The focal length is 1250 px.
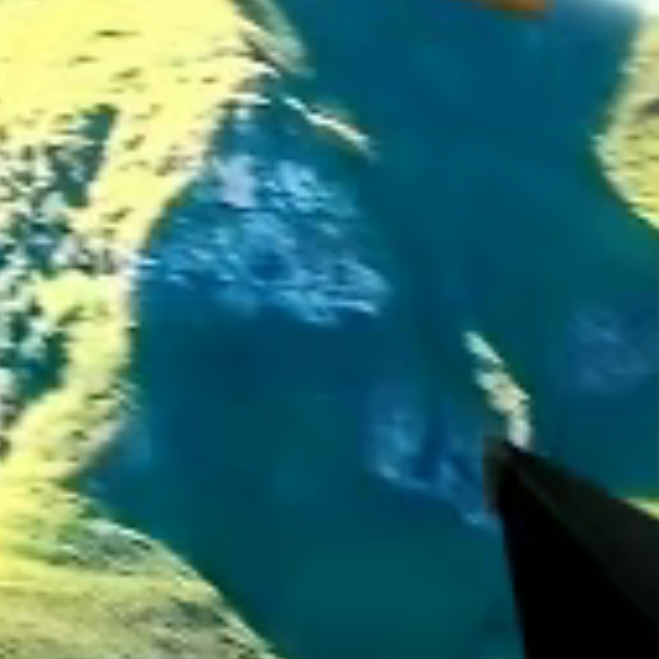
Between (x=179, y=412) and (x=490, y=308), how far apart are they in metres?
0.07

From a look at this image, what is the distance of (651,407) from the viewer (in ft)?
0.89

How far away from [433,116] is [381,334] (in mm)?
47

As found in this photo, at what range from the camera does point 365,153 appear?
0.26 m

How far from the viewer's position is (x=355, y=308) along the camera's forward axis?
0.27 metres

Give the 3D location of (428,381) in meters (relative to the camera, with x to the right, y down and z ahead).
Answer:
(0.021, 0.011, 0.268)

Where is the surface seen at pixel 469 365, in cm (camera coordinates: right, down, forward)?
(2.9, 0.8, 26.8)

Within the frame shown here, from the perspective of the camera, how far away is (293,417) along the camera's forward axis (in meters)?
0.27

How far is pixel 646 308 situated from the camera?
0.886 ft

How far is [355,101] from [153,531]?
0.10m

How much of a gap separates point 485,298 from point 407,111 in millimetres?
43

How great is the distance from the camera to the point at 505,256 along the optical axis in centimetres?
26.7

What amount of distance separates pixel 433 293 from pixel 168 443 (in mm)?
64

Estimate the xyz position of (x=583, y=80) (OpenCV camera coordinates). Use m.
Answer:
(0.053, -0.052, 0.266)

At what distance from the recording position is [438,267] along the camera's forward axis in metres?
0.27

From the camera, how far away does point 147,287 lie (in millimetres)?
262

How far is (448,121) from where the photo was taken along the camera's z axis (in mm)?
264

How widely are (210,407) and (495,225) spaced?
0.07 metres
